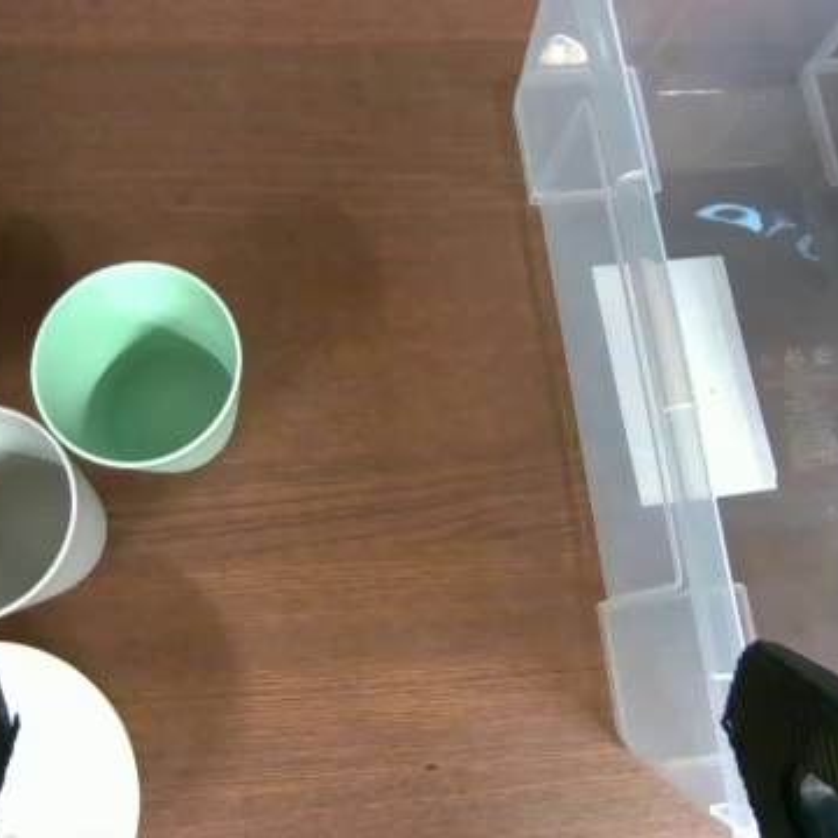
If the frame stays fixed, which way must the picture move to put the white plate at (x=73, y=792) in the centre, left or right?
right
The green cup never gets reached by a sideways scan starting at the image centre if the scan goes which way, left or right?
right
